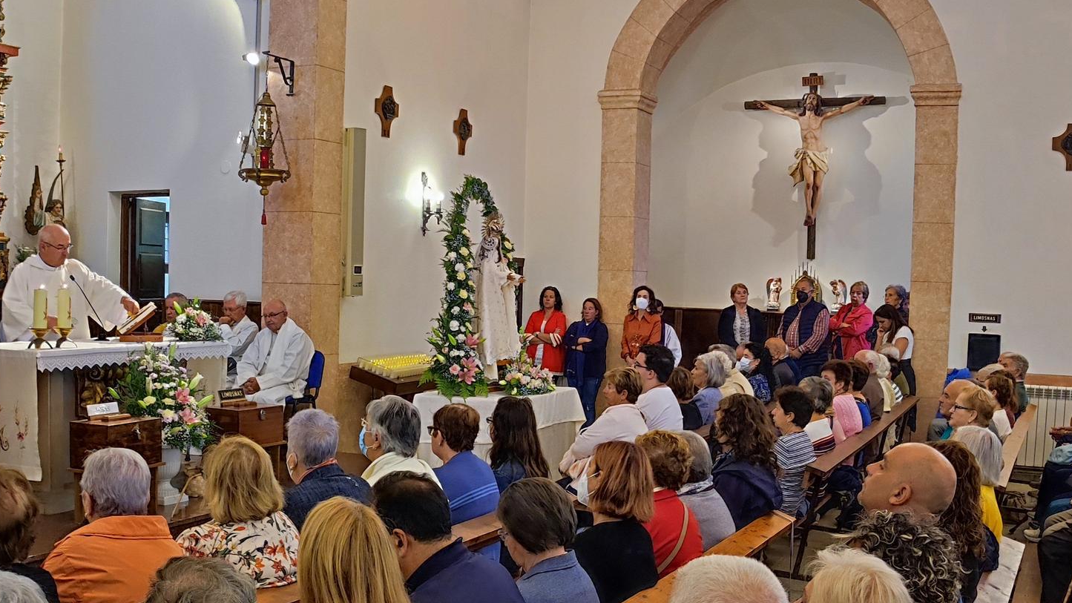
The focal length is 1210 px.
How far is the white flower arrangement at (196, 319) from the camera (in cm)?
773.4
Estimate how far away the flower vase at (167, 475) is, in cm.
670.7
